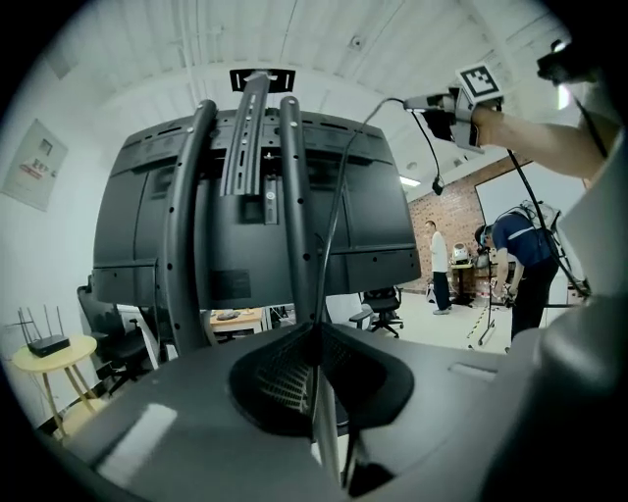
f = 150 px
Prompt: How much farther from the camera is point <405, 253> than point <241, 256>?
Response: 12.2 centimetres

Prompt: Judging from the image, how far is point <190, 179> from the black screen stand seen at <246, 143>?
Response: 14.6 centimetres

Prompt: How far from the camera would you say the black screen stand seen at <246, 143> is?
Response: 26.7 centimetres

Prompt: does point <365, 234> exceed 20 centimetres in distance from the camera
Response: Yes

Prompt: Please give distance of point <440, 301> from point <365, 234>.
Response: 278.6 centimetres

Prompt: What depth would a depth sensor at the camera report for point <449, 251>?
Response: 258.7 centimetres

